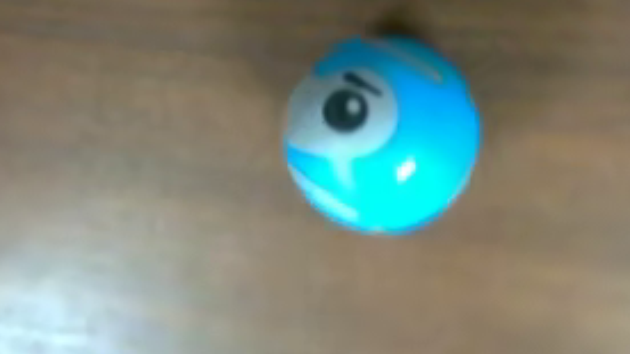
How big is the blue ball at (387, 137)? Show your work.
Actual span ~ 5.7 cm
Edges: (286, 137), (480, 137)
Span in pixels = 480 - 286 = 194 px
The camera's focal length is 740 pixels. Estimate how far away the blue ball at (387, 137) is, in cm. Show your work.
Depth = focal length * actual span / span in pixels = 740 * 5.7 / 194 = 21.7 cm
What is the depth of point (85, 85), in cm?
27.8
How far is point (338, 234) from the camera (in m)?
0.28
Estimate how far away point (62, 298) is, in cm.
30.3
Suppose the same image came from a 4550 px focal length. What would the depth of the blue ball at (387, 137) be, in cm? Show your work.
Depth = focal length * actual span / span in pixels = 4550 * 5.7 / 194 = 133.7 cm
